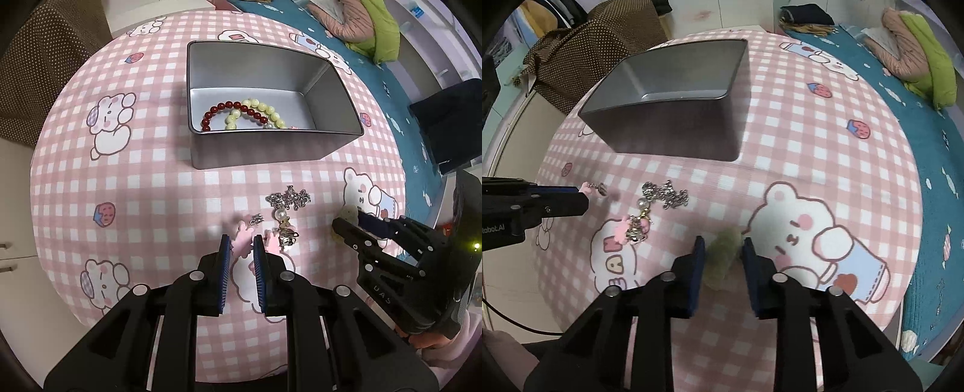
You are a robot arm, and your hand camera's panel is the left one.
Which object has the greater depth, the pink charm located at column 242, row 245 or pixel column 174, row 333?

pink charm located at column 242, row 245

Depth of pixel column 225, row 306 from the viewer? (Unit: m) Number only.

0.145

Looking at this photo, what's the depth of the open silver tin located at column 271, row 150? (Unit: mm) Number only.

144

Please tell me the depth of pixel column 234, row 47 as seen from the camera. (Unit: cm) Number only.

12.1

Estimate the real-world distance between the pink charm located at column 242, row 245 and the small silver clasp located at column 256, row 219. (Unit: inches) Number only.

1.6

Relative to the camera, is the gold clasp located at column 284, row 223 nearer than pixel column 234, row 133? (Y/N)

N

